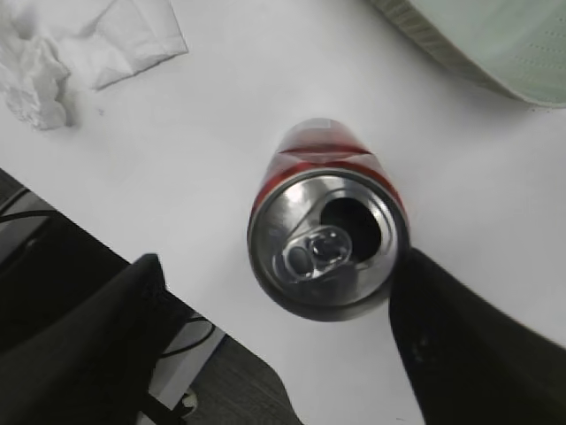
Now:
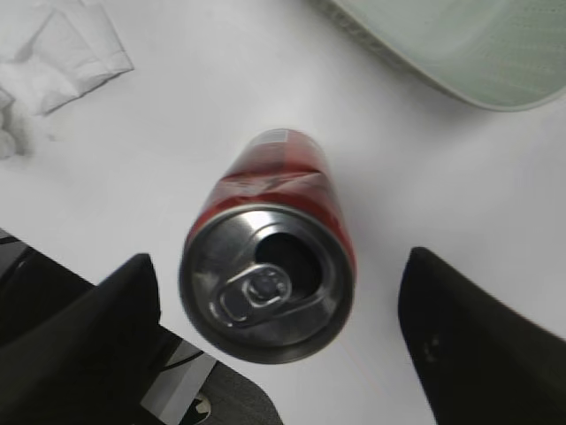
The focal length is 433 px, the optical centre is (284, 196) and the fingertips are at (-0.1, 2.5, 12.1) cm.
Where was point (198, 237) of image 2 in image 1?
[270, 197]
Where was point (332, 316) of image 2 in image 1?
[385, 281]
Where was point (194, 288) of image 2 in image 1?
[258, 247]
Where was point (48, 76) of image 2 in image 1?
[107, 53]
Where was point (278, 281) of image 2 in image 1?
[340, 242]
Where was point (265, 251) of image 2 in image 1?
[328, 215]
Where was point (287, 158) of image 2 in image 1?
[336, 140]
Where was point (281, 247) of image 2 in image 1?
[342, 213]
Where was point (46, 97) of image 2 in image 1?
[102, 73]
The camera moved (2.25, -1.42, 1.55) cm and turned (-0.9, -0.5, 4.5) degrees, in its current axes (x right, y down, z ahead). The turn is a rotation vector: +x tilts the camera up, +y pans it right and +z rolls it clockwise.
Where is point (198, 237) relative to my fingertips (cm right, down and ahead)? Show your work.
Same point in image 1: (270, 197)
Lens distortion: small
With the camera's turn undone = (270, 197) rotated by (0.9, 0.5, -4.5) degrees = (274, 191)
Disparity in x = 274 - 198 = 76 px
Pixels from centre = 274 - 284 = -10 px
Depth = (focal length * move right - pixels from centre * move ahead) / disparity = (433 * 2.25 - (-10) * 1.55) / 76 = (974.25 - (-15.5)) / 76 = 989.75 / 76 = 13.0 cm
Right of the camera = (x - centre x) * depth / focal length = (198 - 284) * 13.0 / 433 = -2.6 cm
Down from the camera = (y - centre y) * depth / focal length = (237 - 196) * 13.0 / 433 = 1.2 cm
From the fingertips = (right, down, depth) - fingertips = (-2.6, 1.2, 13.0) - (-0.1, 2.5, 12.1) = (-2.5, -1.3, 0.9) cm
Between the fingers? maybe
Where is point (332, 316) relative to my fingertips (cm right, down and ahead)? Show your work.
Same point in image 1: (385, 281)
Lens distortion: small
With the camera's turn undone = (385, 281) rotated by (0.9, 0.5, -4.5) degrees = (395, 266)
Disparity in x = 395 - 332 = 63 px
Pixels from centre = 395 - 284 = 111 px
Depth = (focal length * move right - pixels from centre * move ahead) / disparity = (433 * 2.25 - 111 * 1.55) / 63 = (974.25 - 172.05) / 63 = 802.2 / 63 = 12.7 cm
Right of the camera = (x - centre x) * depth / focal length = (332 - 284) * 12.7 / 433 = 1.4 cm
Down from the camera = (y - centre y) * depth / focal length = (316 - 196) * 12.7 / 433 = 3.5 cm
From the fingertips = (right, down, depth) - fingertips = (1.4, 3.5, 12.7) - (-0.1, 2.5, 12.1) = (1.5, 1.0, 0.6) cm
Between the fingers? maybe
